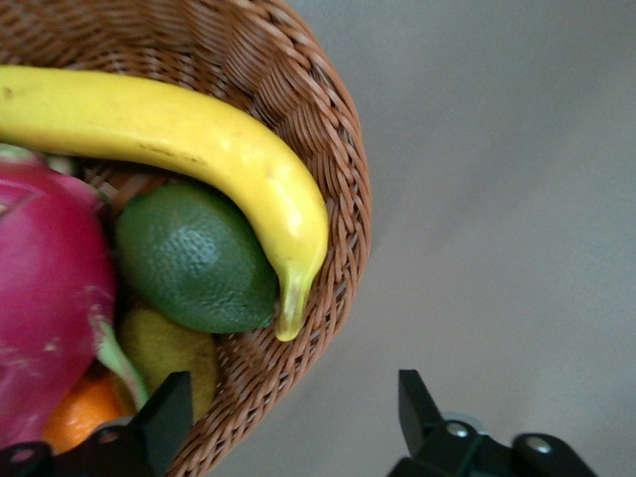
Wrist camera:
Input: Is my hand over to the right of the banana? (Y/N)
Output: Y
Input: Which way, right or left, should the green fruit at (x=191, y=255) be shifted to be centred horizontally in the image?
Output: right
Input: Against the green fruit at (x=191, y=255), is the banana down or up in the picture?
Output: up
